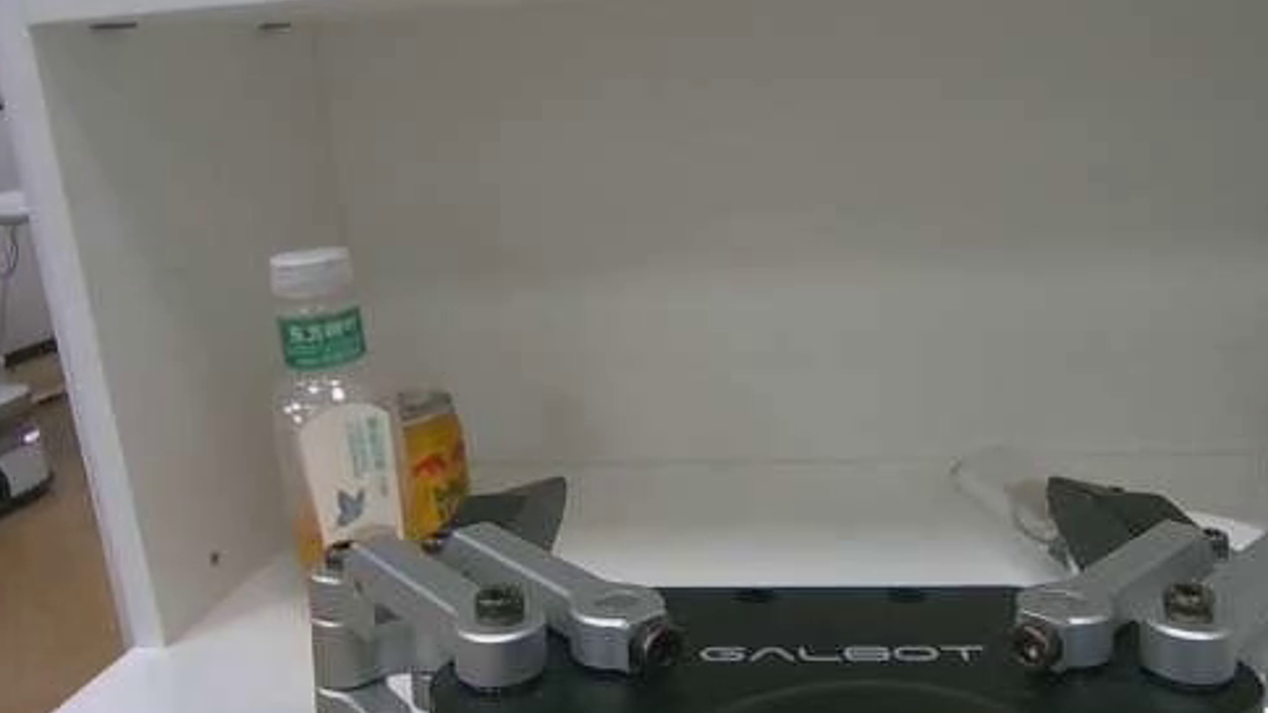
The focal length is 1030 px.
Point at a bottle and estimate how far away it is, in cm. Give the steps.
Location: (336, 431)
Endpoints: (277, 414), (377, 397)
Apparent span = sqrt((377 - 277)^2 + (414 - 397)^2) = 101 px
True span ≈ 5.1 cm
Distance from the camera = focal length * true span / apparent span = 1030 * 5.1 / 101 = 52.0 cm
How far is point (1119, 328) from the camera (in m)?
0.672
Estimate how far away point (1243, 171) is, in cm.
63.9
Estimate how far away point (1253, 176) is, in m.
0.639
